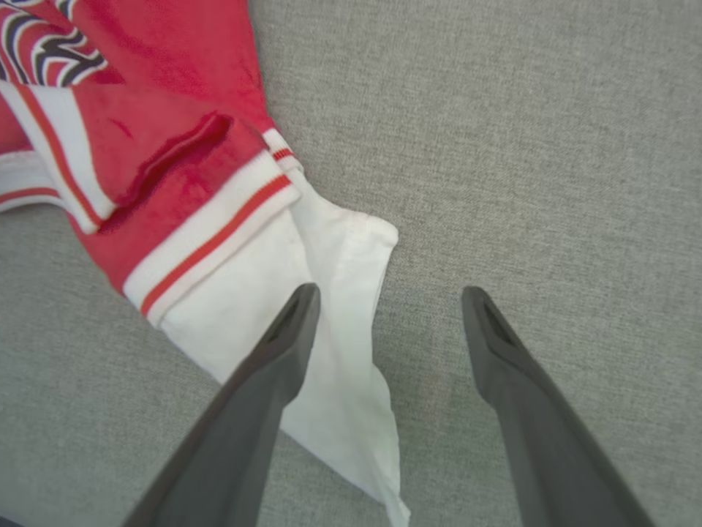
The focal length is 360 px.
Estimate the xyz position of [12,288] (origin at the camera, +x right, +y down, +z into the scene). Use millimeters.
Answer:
(-147, 11, 161)

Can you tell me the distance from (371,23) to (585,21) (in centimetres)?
8.6

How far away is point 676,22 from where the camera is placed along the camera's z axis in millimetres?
130

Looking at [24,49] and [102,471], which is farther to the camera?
[102,471]

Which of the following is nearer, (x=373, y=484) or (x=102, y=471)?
(x=373, y=484)

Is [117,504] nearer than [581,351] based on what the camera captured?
No

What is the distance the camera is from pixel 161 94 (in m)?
0.106

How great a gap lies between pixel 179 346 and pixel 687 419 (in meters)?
0.182

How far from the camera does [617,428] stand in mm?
126

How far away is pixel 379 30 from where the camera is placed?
14.3 centimetres

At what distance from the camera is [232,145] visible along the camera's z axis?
9.8 cm

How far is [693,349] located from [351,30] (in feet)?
0.596

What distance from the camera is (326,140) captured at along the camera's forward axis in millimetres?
142

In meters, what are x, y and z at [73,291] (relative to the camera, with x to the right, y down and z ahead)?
(-0.116, 0.012, 0.156)

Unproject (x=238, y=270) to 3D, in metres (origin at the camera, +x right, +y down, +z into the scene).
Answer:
(-0.032, 0.002, 0.106)

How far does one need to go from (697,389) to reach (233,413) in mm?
162

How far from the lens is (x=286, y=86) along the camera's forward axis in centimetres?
14.6

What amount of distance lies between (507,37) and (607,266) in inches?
3.84

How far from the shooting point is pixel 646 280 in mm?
125

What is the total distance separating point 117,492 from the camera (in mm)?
156

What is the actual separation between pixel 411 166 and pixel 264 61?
0.075m
